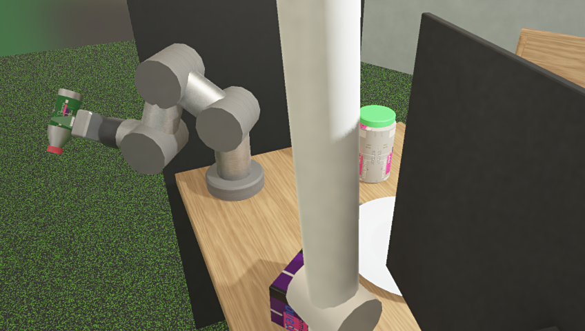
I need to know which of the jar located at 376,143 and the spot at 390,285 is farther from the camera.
The jar located at 376,143.
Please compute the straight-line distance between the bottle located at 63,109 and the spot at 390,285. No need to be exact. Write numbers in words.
Seventy-seven centimetres.
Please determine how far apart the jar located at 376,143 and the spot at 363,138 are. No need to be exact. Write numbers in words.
Three centimetres.
